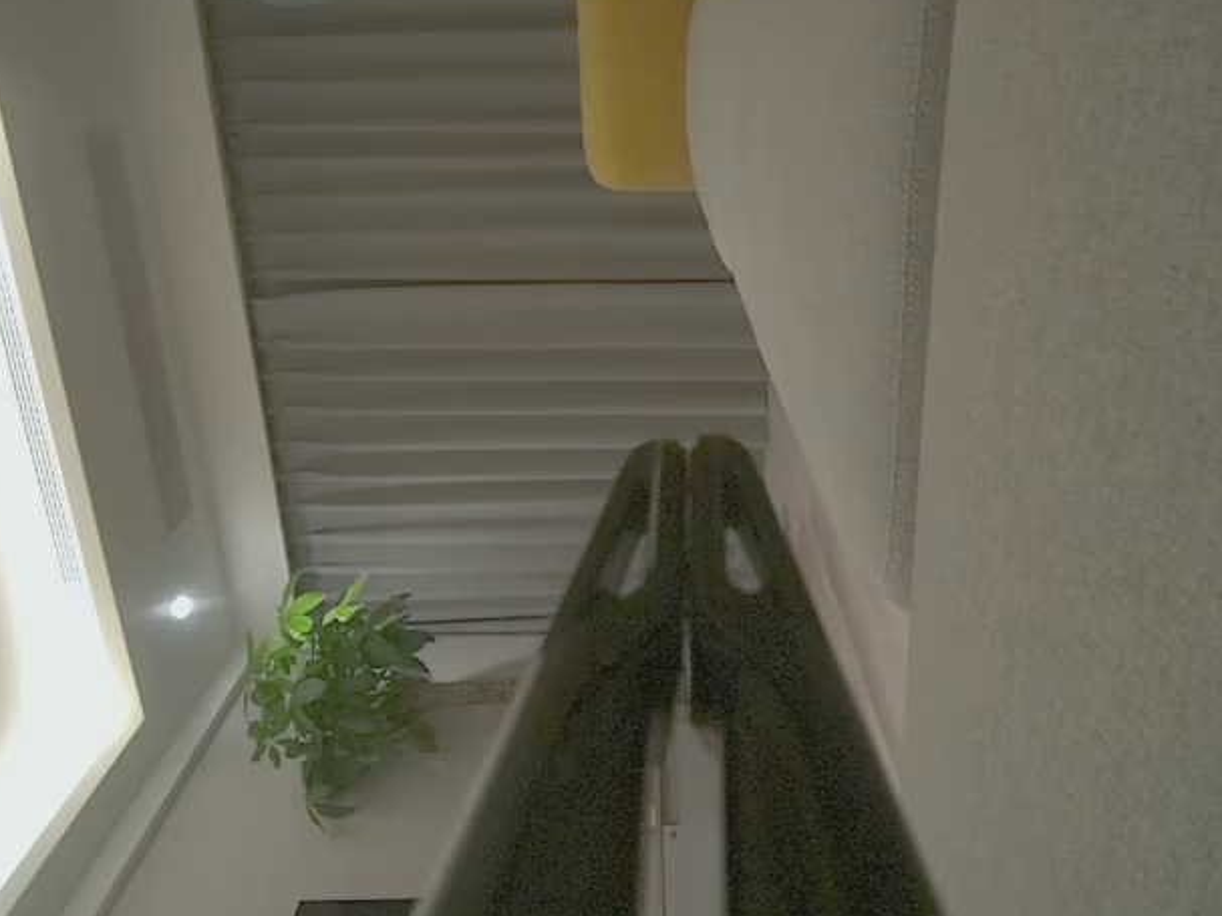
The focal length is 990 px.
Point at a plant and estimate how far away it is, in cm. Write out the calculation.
Position in the image: (331, 685)
Edges: (252, 703), (413, 700)
Apparent span = sqrt((413 - 252)**2 + (703 - 700)**2) = 161 px
Real span ~ 56.9 cm
Distance = focal length * real span / apparent span = 990 * 56.9 / 161 = 349.9 cm
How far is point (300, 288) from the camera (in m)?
3.983
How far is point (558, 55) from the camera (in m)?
3.708
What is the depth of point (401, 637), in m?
3.666
